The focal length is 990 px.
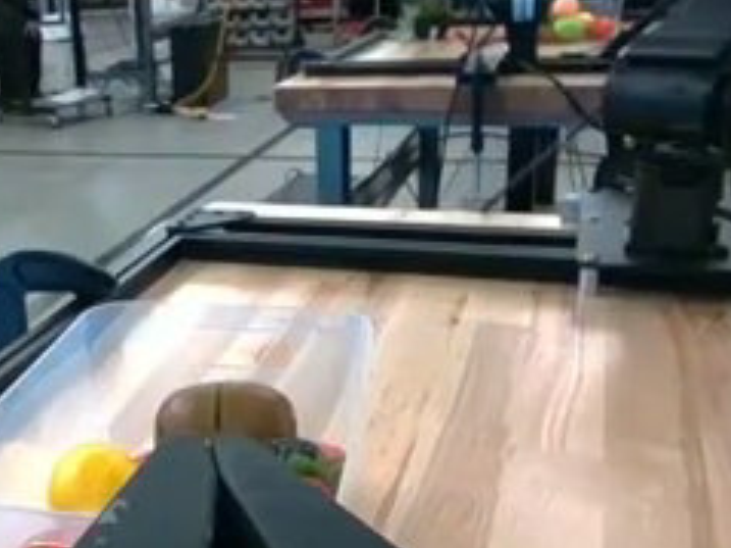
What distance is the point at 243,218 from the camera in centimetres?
84.8

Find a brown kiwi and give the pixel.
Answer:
(224, 414)

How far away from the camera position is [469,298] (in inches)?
28.57

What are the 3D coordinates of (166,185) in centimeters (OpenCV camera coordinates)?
(-88.5, -39.6, 435.6)

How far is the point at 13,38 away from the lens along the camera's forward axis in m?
5.12

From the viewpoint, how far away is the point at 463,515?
45.2cm

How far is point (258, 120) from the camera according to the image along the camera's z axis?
5290 millimetres

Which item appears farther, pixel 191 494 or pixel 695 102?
pixel 695 102

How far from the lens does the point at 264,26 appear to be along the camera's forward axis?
5603mm

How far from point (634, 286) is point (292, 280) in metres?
0.24

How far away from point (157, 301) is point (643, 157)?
34.6 centimetres

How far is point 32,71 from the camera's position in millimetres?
5257

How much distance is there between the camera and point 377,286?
0.75 metres

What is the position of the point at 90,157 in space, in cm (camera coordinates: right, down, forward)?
(-136.8, -58.5, 481.6)

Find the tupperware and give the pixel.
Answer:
(62, 433)

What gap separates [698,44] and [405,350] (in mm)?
271

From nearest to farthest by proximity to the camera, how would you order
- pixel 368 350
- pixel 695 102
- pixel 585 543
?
pixel 585 543 < pixel 368 350 < pixel 695 102

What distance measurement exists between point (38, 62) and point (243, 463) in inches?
221.49

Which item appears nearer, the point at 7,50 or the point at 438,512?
the point at 438,512
